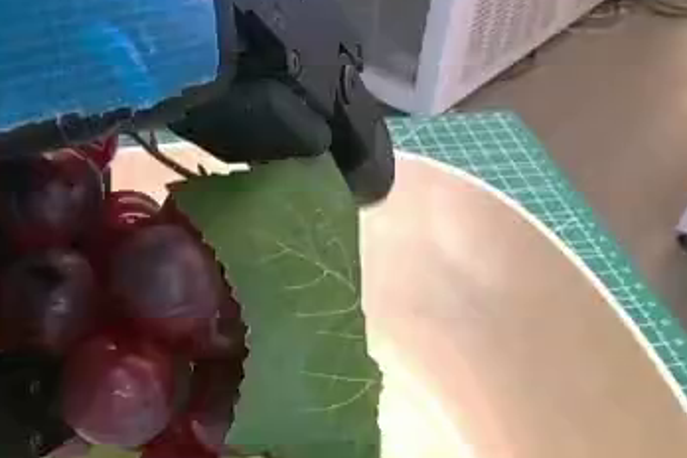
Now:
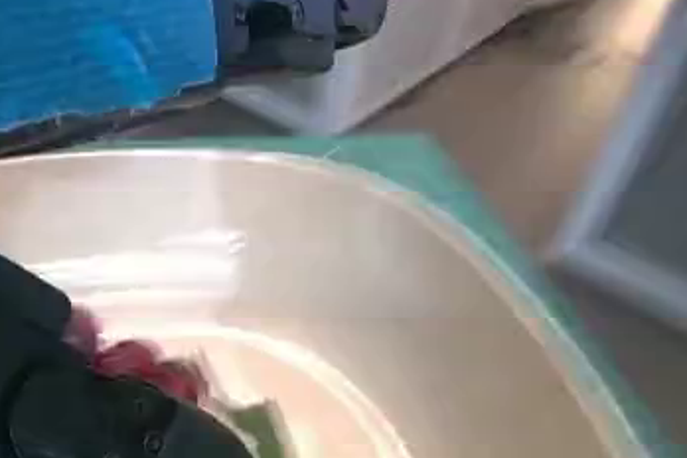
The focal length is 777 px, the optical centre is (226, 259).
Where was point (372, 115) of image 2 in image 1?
[474, 91]
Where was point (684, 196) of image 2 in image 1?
out of view
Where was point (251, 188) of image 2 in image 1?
hidden
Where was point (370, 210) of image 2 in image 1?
[438, 198]
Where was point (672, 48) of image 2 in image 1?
out of view
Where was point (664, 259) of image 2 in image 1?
out of view
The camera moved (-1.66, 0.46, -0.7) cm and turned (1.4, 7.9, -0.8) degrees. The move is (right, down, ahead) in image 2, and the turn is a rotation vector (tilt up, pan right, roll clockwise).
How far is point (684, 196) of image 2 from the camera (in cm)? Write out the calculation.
Match in image 1: out of view, so can't triangulate
Depth by eye: about 131.4 cm
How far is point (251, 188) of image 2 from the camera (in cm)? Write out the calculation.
Match in image 1: hidden, so can't triangulate
Depth by eye: about 29.3 cm
